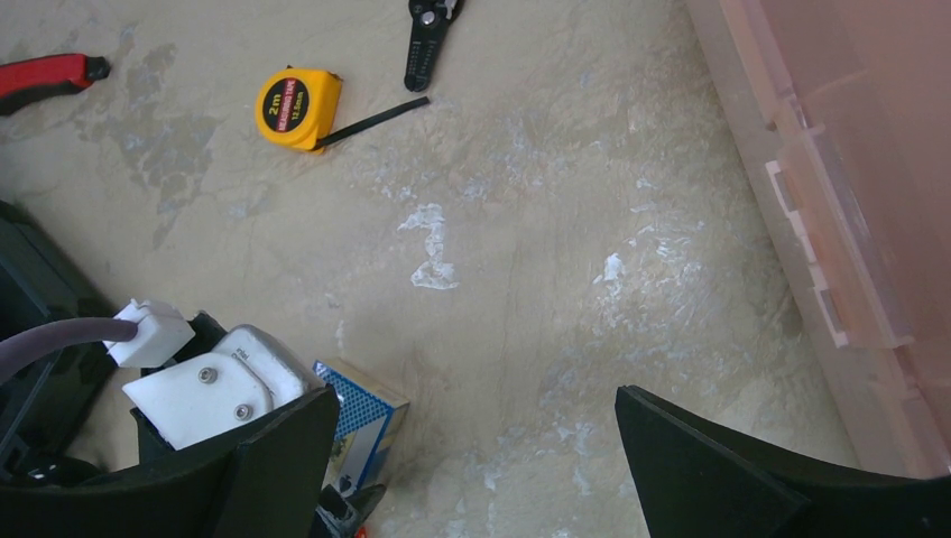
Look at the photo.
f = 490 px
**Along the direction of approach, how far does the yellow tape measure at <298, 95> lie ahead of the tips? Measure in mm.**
The yellow tape measure at <298, 95>: 252 mm.

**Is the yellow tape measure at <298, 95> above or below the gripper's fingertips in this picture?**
In the picture, the yellow tape measure at <298, 95> is above the gripper's fingertips.

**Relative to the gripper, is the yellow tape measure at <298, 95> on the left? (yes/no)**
yes

